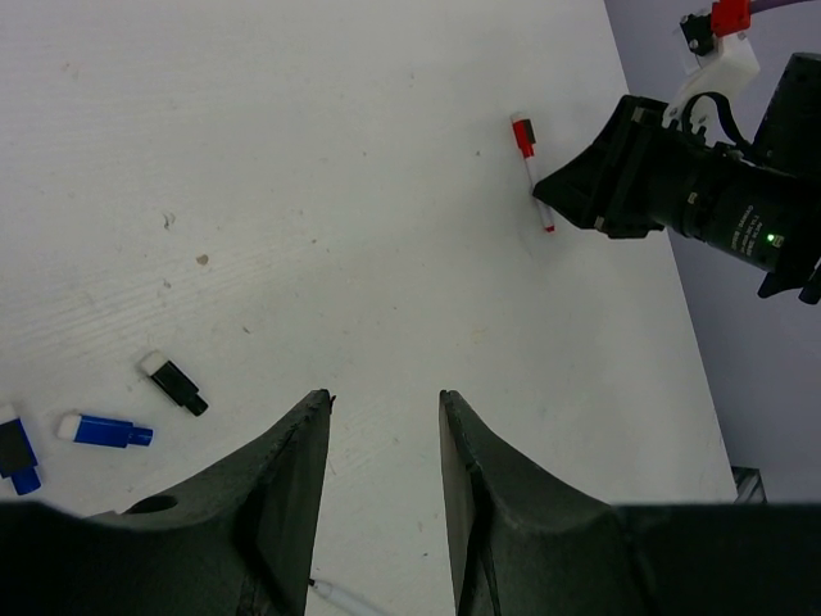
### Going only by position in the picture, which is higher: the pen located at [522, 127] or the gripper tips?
The pen located at [522, 127] is higher in the picture.

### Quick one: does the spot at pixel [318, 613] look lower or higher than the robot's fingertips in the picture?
The spot at pixel [318, 613] is lower in the picture.

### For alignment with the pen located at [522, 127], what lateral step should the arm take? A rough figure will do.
Looks like 0.10 m to the right.

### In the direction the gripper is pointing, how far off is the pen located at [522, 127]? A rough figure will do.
0.34 m.

